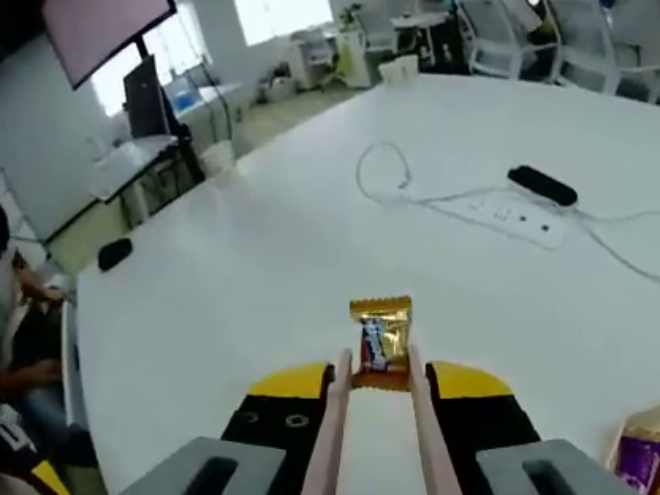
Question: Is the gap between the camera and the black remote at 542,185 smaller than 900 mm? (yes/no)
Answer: yes

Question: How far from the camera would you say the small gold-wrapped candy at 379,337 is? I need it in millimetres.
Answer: 140 mm from the camera.

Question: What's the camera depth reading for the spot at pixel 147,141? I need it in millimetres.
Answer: Looks like 891 mm.

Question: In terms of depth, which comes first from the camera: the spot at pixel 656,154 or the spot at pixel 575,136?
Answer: Pretty sure it's the spot at pixel 656,154.

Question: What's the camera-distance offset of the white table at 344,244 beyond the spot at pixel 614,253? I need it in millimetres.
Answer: About 169 mm.

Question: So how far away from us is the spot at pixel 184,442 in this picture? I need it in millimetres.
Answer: Close to 287 mm.

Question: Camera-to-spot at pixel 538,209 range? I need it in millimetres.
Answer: It's about 374 mm away.

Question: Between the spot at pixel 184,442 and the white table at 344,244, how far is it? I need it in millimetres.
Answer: They're about 320 mm apart.

